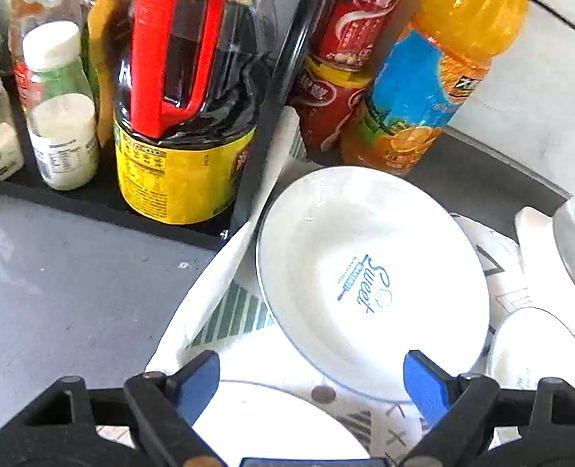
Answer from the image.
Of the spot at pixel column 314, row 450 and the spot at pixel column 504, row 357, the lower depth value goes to the spot at pixel column 314, row 450.
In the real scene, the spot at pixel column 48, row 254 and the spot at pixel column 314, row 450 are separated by 240 millimeters, point to point.
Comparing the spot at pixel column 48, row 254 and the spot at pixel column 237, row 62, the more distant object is the spot at pixel column 48, row 254.
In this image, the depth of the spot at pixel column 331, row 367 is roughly 244 millimeters.
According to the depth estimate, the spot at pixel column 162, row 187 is 231 millimeters from the camera.
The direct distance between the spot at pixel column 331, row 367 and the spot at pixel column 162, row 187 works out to 164 millimeters.
